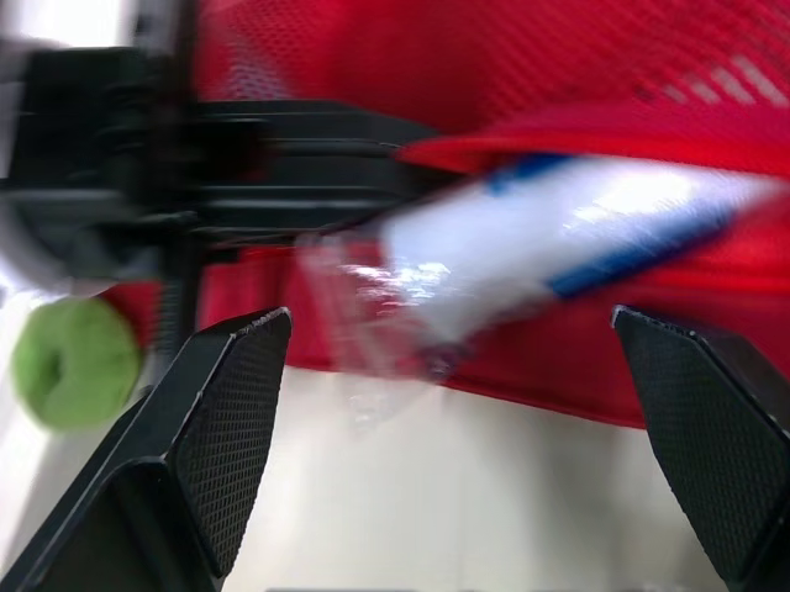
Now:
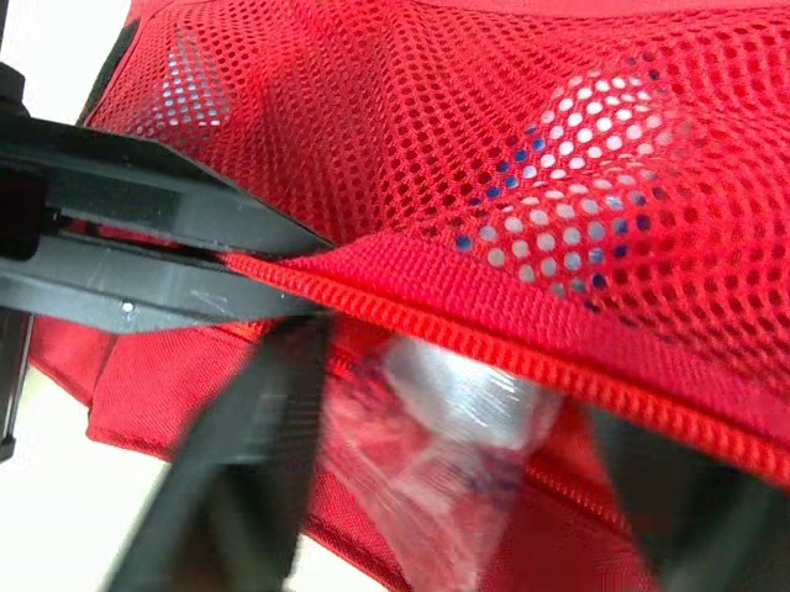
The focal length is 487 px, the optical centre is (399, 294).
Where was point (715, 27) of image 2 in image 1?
out of view
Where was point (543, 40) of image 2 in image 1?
out of view
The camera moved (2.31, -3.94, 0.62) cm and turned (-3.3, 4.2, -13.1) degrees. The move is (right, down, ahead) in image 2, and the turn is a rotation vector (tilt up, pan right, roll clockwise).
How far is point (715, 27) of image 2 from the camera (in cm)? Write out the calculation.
Match in image 1: out of view, so can't triangulate
Estimated depth: about 10.6 cm
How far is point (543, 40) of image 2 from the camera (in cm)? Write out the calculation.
Match in image 1: out of view, so can't triangulate
Estimated depth: about 12.0 cm
